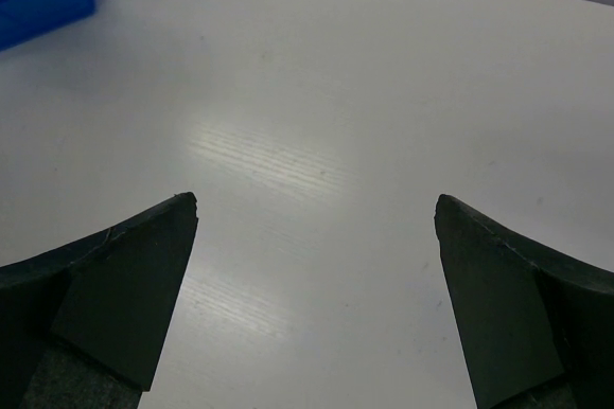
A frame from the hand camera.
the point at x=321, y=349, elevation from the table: 0.0 cm.
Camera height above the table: 41.0 cm.
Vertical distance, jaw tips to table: 26.4 cm.
